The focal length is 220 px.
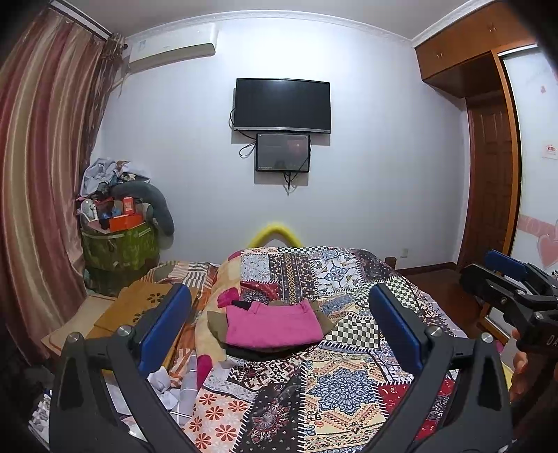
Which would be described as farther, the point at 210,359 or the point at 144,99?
the point at 144,99

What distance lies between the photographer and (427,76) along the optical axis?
136.1 centimetres

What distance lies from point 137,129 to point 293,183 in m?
1.437

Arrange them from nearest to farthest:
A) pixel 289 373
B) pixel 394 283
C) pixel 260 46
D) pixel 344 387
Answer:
pixel 344 387 < pixel 289 373 < pixel 394 283 < pixel 260 46

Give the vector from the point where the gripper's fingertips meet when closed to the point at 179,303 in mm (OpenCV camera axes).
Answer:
(-53, 7, -31)

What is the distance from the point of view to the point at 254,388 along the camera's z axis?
397 mm

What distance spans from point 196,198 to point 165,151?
0.485 m

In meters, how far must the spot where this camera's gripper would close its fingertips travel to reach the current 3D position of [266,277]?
0.742

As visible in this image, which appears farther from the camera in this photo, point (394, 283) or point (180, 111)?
point (180, 111)

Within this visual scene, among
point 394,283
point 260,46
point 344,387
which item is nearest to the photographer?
point 344,387

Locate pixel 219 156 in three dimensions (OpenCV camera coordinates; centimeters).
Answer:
(-46.0, -52.8, 155.2)

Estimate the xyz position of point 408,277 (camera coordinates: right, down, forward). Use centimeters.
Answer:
(132.2, 53.6, 187.4)

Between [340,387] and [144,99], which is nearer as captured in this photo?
[340,387]

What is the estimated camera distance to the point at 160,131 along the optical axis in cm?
145.7

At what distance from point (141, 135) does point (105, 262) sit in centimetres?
107.8

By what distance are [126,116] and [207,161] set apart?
970mm

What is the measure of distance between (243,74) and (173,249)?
5.193 feet

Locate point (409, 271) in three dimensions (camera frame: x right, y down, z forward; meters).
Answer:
(1.346, 0.486, 1.912)

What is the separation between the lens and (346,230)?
1.761 meters

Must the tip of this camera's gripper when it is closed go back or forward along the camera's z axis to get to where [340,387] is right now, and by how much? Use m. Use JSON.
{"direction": "forward", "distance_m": 0.178}

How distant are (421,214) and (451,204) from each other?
484 millimetres

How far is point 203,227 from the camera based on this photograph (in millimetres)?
1663

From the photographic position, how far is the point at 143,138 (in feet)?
4.761

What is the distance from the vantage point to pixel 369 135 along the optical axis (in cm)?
157.7

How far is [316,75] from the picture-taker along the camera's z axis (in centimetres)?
143.4

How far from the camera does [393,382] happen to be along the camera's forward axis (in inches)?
11.94

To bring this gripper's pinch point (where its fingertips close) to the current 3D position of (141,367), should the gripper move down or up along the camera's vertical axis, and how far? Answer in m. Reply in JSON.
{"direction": "down", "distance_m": 0.020}
